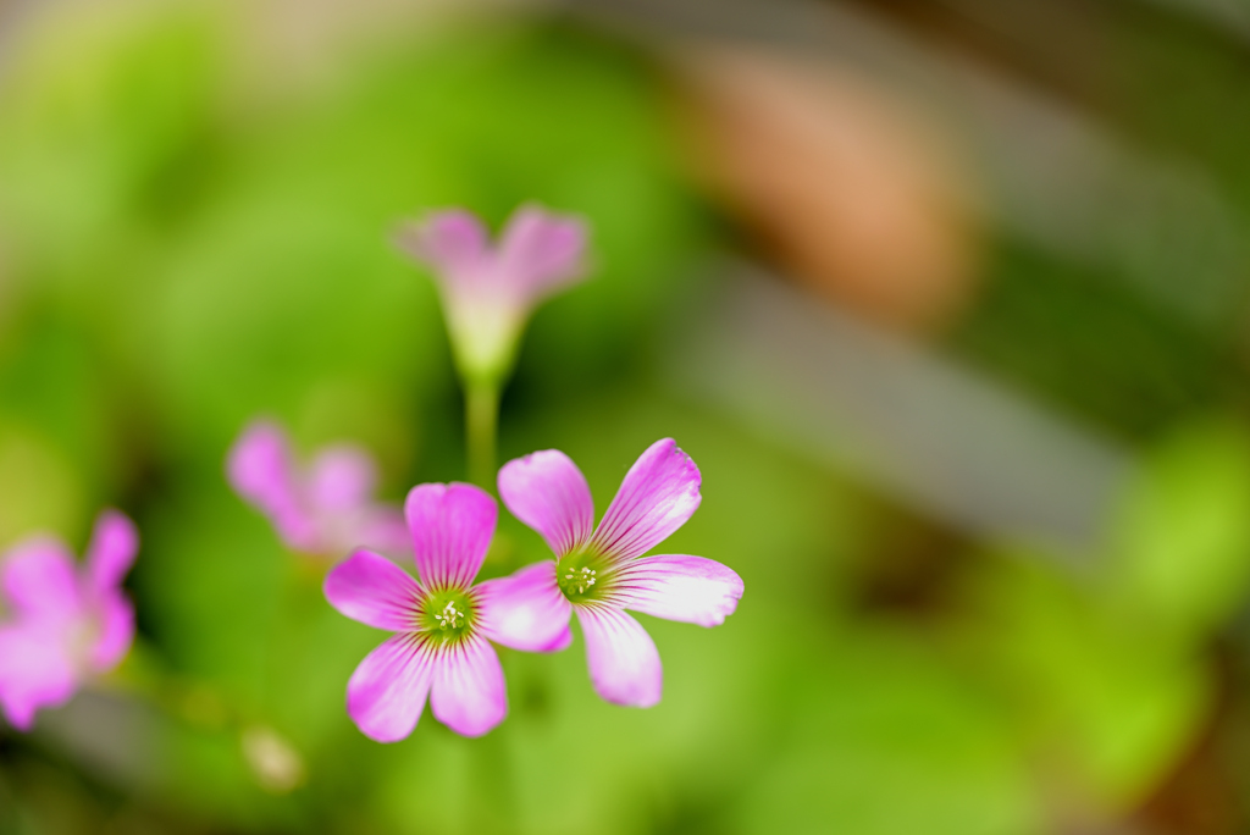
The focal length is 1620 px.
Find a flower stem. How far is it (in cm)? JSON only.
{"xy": [481, 431], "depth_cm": 12.0}
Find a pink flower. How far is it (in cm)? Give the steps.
Pixel: (619, 562)
Endpoints: (559, 452), (659, 698)
Size in pixels = √((659 − 559)² + (698 − 452)²) = 266 px
Physical size ≈ 1.5 cm
Distance = focal length × physical size / size in pixels = 1620 × 1.5 / 266 = 9.1 cm
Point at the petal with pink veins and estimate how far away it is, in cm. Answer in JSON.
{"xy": [679, 589], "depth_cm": 9.2}
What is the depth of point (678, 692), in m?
0.155
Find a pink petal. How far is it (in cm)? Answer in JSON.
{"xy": [271, 482], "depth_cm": 11.2}
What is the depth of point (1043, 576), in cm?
17.4
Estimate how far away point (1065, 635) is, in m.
0.167
